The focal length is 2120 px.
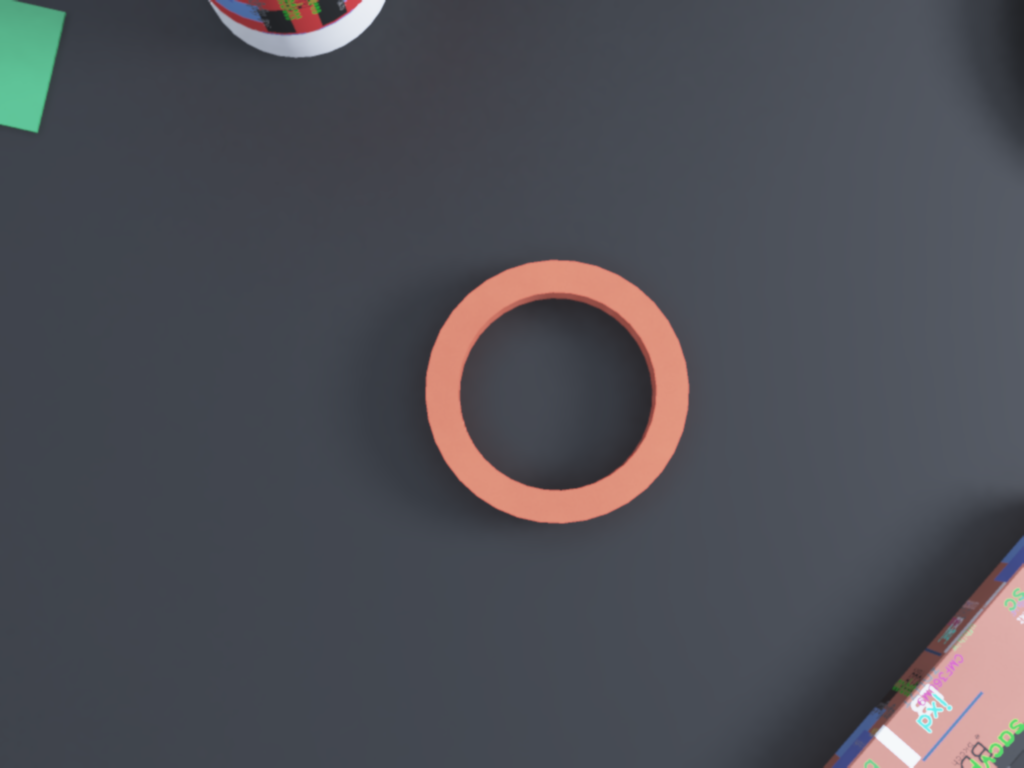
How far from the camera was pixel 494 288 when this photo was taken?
0.811 metres

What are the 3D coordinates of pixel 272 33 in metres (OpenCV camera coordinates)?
(-0.090, -0.132, 0.799)

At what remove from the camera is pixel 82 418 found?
2.733 ft

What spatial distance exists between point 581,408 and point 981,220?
175mm

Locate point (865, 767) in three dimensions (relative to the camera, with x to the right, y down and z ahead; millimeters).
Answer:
(132, 143, 790)

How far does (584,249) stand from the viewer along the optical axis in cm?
83.6

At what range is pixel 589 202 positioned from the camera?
837 mm

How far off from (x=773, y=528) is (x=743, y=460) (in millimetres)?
29

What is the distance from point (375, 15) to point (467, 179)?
75 millimetres

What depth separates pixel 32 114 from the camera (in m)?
0.837

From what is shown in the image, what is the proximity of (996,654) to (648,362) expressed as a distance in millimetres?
172

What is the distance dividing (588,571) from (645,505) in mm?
34

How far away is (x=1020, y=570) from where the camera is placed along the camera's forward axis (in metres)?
0.794

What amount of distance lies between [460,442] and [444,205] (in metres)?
0.098

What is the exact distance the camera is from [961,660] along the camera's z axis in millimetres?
792

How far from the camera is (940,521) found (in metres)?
0.831

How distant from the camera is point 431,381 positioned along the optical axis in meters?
0.810

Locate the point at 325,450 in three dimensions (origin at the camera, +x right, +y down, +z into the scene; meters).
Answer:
(-0.073, 0.026, 0.832)
